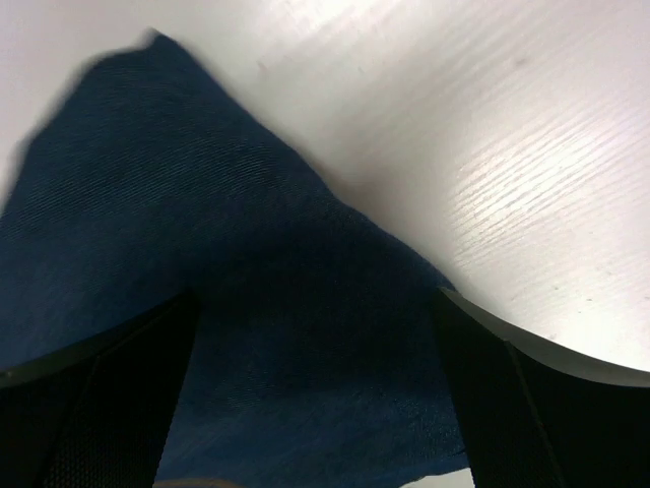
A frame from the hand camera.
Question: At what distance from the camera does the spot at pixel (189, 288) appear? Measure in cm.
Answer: Approximately 16 centimetres.

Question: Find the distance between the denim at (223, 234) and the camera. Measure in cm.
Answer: Approximately 15 centimetres.

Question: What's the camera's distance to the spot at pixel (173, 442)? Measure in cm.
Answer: Approximately 18 centimetres.

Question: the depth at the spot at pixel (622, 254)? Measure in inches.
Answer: Approximately 6 inches.

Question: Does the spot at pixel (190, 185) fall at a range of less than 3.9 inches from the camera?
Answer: No.

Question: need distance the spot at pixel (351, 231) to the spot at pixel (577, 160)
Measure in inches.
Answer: Approximately 3 inches.

